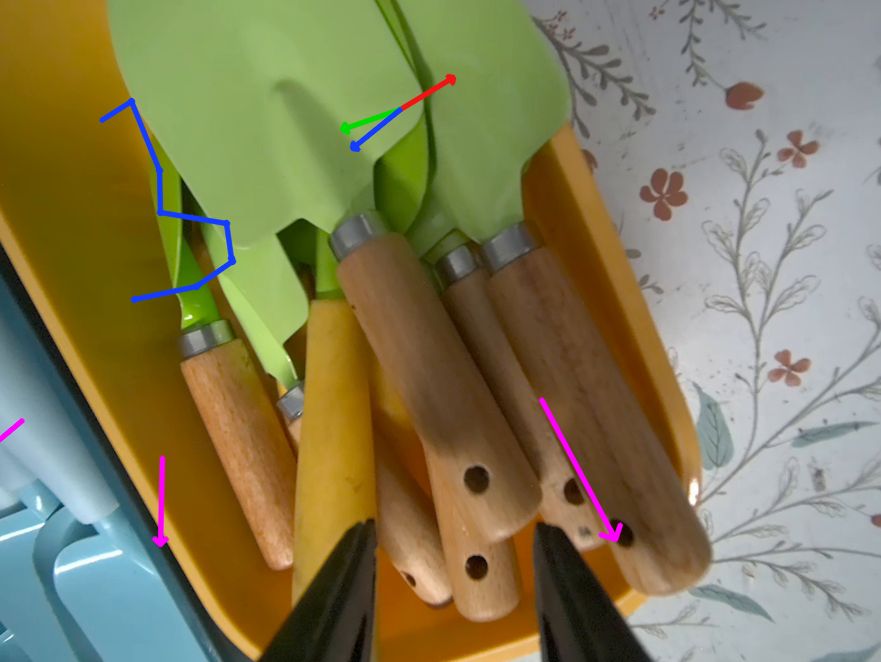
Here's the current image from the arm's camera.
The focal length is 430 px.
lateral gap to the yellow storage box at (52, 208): left 138 mm
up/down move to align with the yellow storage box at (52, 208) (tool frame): up 51 mm
